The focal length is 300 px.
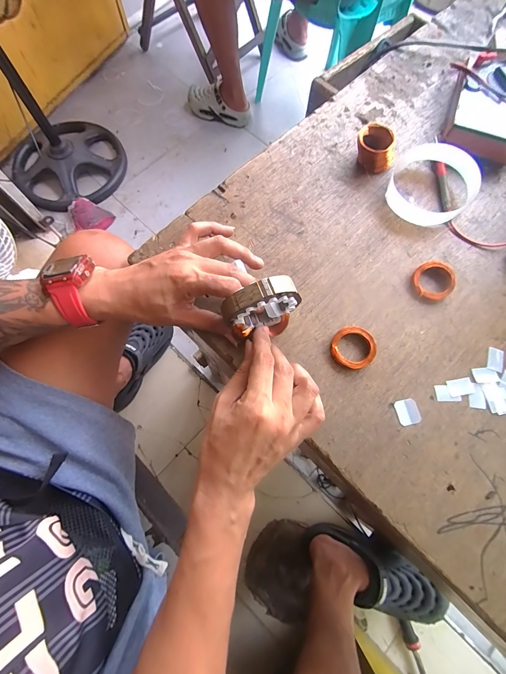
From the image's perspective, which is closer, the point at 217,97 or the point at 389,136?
the point at 389,136

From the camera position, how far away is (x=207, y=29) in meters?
1.03

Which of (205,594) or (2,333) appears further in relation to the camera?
(2,333)

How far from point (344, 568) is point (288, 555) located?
0.16 metres

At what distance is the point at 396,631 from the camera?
2.083 feet

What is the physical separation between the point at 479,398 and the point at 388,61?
494 mm

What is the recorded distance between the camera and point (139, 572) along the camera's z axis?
34.0 cm

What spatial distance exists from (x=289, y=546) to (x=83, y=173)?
145.2 cm

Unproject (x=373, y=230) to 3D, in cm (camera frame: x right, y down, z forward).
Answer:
(14.5, -12.9, 35.9)

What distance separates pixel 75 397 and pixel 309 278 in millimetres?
316

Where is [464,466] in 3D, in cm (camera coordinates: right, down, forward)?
(20.0, 12.3, 28.3)

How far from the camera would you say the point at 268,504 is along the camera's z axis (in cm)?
70.5

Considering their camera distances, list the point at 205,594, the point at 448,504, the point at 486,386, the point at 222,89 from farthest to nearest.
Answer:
the point at 222,89
the point at 486,386
the point at 448,504
the point at 205,594

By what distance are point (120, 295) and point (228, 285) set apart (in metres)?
0.11

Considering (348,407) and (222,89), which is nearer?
(348,407)

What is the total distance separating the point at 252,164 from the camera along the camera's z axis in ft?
1.26

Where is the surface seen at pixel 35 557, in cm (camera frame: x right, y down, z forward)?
(-17.2, 17.5, 23.5)

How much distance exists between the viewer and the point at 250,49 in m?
1.32

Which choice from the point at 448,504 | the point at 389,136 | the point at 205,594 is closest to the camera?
the point at 205,594

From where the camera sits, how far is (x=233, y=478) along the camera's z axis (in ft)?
0.82

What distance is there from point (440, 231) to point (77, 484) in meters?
0.52

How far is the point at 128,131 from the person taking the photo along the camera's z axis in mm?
1279

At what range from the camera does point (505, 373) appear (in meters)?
0.31
